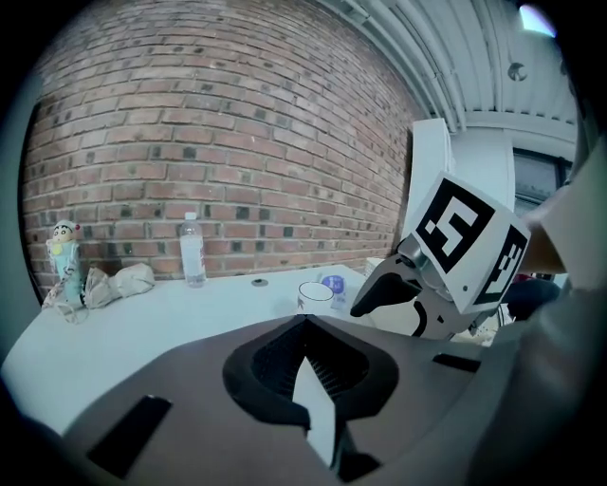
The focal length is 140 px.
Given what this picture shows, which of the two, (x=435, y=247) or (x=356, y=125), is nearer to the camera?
(x=435, y=247)

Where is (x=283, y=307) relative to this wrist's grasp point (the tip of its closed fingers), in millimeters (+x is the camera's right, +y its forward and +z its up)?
(-63, 263, -115)

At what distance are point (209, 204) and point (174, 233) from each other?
14.4cm

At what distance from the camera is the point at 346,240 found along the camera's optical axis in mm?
755

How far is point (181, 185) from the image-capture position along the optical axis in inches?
13.00

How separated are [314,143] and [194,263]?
0.604 meters

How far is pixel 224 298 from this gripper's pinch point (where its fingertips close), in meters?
0.353

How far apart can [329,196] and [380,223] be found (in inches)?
19.58

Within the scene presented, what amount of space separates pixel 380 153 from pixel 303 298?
0.939 m

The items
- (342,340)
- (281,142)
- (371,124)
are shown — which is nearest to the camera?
(342,340)

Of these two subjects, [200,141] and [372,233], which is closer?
[200,141]

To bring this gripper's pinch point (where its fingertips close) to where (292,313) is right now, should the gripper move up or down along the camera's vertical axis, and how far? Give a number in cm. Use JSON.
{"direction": "down", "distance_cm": 12.2}

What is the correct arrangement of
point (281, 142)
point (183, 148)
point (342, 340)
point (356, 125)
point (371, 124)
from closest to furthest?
point (342, 340) < point (183, 148) < point (281, 142) < point (356, 125) < point (371, 124)

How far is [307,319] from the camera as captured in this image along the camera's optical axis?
10.2 cm

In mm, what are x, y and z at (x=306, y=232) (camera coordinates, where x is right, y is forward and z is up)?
(16, 606, 58)

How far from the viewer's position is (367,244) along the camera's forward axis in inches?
34.26

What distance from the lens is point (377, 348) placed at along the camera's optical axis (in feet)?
0.173

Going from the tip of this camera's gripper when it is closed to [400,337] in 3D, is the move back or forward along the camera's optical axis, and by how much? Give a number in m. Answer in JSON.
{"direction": "back", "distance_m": 0.052}

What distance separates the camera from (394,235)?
105.4cm

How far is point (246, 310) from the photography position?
33.2 cm

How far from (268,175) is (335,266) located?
0.532m

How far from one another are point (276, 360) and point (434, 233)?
13.4cm

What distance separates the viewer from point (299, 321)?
10.0 cm

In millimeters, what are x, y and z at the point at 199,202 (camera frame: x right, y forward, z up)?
(-315, 373, 131)

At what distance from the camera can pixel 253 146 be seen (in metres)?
0.405

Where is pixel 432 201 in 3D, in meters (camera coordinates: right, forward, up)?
(0.103, 0.089, 0.035)

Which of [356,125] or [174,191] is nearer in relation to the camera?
[174,191]
